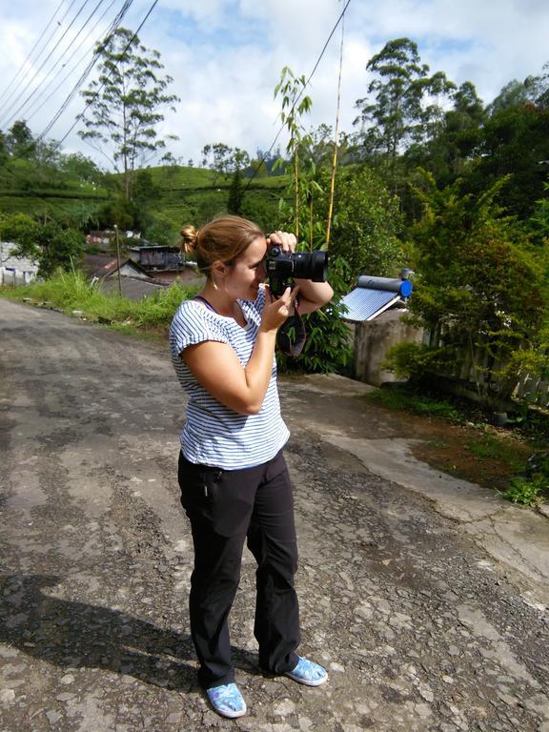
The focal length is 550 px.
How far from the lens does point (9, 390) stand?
611cm

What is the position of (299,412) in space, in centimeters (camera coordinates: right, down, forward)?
(26, 47, 561)

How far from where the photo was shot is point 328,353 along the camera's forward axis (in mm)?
7312

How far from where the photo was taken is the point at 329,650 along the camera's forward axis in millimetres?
2158

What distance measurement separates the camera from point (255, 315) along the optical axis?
1.85 metres

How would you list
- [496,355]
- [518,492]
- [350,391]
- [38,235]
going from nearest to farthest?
1. [518,492]
2. [496,355]
3. [350,391]
4. [38,235]

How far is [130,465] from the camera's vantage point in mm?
3971

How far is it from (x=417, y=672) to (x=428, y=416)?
147 inches

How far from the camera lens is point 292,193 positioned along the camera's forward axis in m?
6.35

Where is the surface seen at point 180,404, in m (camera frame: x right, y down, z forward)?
(-0.98, 0.40, 5.77)

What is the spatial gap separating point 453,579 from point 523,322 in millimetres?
2972

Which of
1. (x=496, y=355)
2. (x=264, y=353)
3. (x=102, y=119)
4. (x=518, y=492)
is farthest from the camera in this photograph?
(x=102, y=119)

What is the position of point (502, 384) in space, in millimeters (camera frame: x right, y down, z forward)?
(2225, 181, 5375)

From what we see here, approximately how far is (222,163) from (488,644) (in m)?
66.0

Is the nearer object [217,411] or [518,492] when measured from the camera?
[217,411]

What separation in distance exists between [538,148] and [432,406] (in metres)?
23.3

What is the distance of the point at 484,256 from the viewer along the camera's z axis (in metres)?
5.18

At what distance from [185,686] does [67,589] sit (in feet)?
2.70

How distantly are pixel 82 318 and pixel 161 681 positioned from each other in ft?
44.8

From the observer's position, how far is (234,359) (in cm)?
162

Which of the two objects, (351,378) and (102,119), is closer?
(351,378)

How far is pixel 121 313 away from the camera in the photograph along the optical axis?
13.7m

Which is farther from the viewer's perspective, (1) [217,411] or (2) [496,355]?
(2) [496,355]
